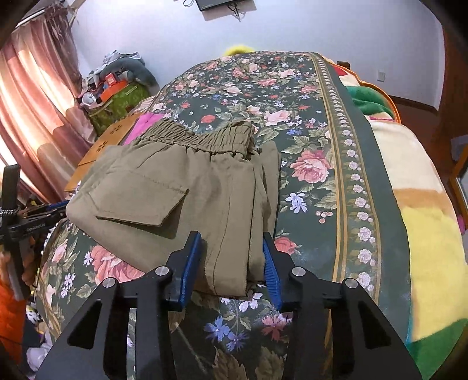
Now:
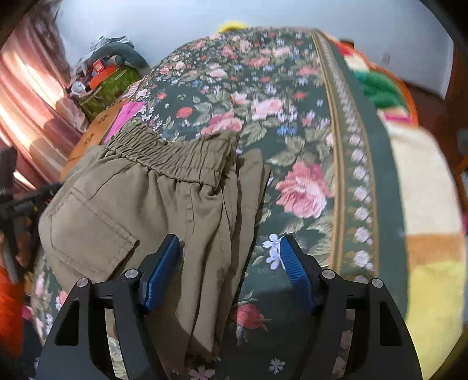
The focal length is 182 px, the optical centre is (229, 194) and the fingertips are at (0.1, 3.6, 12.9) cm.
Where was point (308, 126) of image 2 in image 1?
[311, 128]
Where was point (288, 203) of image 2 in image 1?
[300, 175]
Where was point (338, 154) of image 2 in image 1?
[334, 143]
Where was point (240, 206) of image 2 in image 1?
[264, 175]
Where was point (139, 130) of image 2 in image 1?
[168, 124]
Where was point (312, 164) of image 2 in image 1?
[315, 151]
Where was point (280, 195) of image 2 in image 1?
[294, 171]
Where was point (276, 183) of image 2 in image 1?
[290, 164]
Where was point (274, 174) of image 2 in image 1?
[288, 159]
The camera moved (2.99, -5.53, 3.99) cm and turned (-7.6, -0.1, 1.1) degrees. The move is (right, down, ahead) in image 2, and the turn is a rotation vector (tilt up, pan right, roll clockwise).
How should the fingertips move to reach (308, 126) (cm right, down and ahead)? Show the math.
Same point in image 1: (311, 128)
Lens distortion: too large to triangulate
Estimated depth ≈ 19.0 cm
Right of the camera ≈ 9.4 cm
Down from the camera ≈ -8.0 cm
Offset = (right, down, depth) − fingertips = (9.4, -8.0, 19.0) − (0.1, 3.6, 12.9) = (9.3, -11.6, 6.1) cm
Between the fingers? no
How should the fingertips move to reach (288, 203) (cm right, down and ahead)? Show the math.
Same point in image 1: (300, 175)
Lens distortion: small
Without the rotation = (300, 175) rotated by (7.6, 0.1, -1.1) degrees = (301, 149)
Parallax in y = 149 − 203 = -54 px
Pixels from centre = 149 − 194 = -45 px
Depth = (focal length × move down − pixels from centre × move ahead) ÷ parallax = (182 × (-5.53) − (-45) × 3.99) ÷ (-54) = (-1006.46 − (-179.55)) ÷ (-54) = -826.91 ÷ (-54) = 15.3 cm
Right of the camera ≈ 5.2 cm
Down from the camera ≈ 0.8 cm
Offset = (right, down, depth) − fingertips = (5.2, 0.8, 15.3) − (0.1, 3.6, 12.9) = (5.1, -2.8, 2.4) cm
Between the fingers? no
